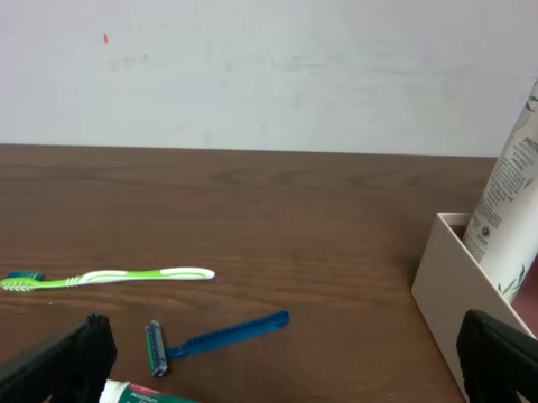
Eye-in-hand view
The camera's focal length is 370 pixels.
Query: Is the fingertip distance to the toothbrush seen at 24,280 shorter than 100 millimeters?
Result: no
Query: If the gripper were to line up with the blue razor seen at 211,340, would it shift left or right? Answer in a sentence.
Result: Measured against the claw, the blue razor seen at 211,340 lies left.
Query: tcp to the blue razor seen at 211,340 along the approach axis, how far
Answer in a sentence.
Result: Along the gripper's pointing direction, the blue razor seen at 211,340 lies ahead of the fingertips by 0.140 meters.
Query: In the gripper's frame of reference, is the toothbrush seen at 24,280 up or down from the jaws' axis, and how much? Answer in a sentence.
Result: The up/down offset of the toothbrush seen at 24,280 from the tool axis, in the gripper frame, is 0.137 meters down.
